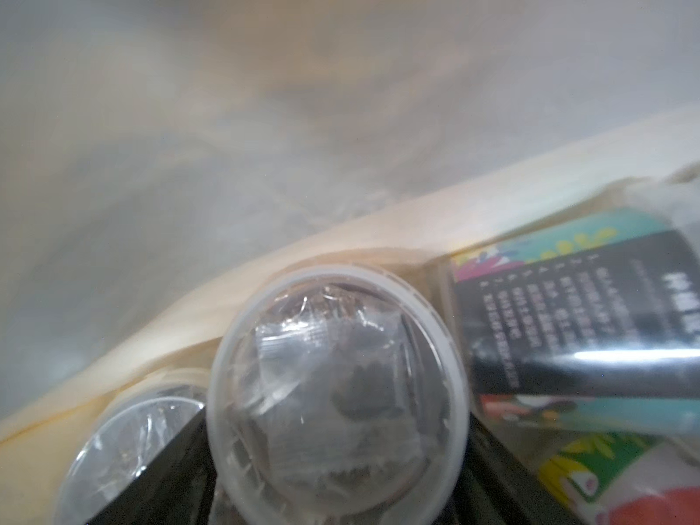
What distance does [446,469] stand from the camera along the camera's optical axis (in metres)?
0.075

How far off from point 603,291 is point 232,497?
0.112 m

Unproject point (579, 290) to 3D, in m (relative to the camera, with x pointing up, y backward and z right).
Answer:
(-0.007, -0.086, 0.064)

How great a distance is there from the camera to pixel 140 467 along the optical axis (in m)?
0.105

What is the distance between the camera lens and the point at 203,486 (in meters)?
0.081

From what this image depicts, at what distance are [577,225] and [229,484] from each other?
126mm

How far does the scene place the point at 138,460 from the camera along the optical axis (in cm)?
10.6

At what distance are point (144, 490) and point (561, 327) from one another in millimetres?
109

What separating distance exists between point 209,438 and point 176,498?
14 mm

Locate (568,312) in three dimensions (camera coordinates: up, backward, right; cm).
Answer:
(-1.3, -8.5, 6.0)

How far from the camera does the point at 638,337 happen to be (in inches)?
3.06

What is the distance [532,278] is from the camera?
94 millimetres

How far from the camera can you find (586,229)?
9.7 centimetres

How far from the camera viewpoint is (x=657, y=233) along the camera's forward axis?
8.6 cm

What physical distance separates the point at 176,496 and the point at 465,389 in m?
0.076

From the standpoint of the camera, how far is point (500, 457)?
0.236 feet

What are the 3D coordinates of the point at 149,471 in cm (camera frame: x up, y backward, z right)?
(-4.4, -6.6, -4.6)
